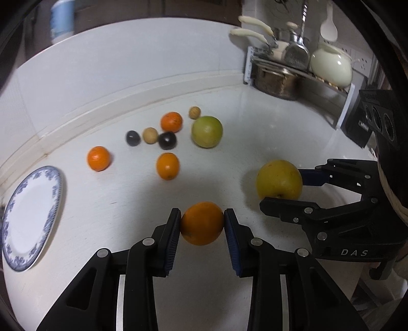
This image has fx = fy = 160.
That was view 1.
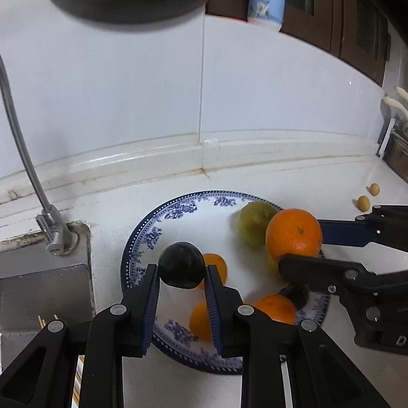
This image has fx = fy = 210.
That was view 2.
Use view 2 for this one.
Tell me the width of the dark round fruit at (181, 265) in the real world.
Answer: The dark round fruit at (181, 265): about 3cm.
